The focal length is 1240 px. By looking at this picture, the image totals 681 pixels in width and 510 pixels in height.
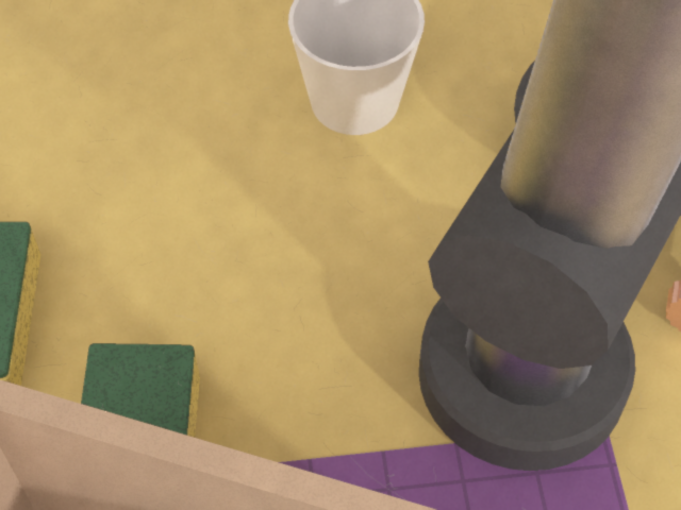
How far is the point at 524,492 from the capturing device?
0.710 m

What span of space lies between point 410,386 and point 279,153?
0.639 feet

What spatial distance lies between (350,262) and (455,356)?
0.111m

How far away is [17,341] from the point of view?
736 millimetres

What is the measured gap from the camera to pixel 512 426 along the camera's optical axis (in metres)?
0.694

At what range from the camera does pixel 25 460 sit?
1.761 feet

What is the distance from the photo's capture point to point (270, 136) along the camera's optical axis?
850 mm

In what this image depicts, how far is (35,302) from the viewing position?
2.552ft

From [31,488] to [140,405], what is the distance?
134mm

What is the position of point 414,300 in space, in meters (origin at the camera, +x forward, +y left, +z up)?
(0.779, -0.046, -0.028)

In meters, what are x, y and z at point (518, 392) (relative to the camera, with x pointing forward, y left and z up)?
(0.689, -0.098, -0.076)

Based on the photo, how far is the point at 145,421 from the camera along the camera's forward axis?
691 mm

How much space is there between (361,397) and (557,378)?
0.413 ft

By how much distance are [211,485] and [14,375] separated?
278 mm

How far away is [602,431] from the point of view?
699 millimetres

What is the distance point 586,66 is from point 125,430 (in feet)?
0.747

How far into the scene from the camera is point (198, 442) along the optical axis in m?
0.487

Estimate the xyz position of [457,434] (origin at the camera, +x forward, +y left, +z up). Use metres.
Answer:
(0.711, -0.066, -0.102)
